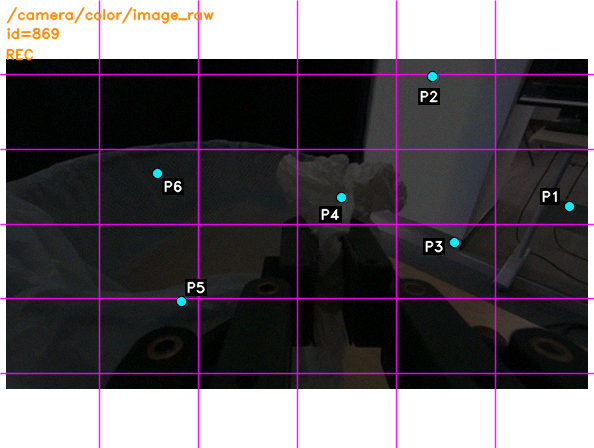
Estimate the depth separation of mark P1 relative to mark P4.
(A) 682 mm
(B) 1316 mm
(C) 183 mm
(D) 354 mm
B

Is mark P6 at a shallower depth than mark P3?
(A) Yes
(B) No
A

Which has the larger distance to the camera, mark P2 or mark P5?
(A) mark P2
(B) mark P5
A

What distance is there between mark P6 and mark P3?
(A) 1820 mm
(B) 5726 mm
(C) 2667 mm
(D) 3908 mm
A

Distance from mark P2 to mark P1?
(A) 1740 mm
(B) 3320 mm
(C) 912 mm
C

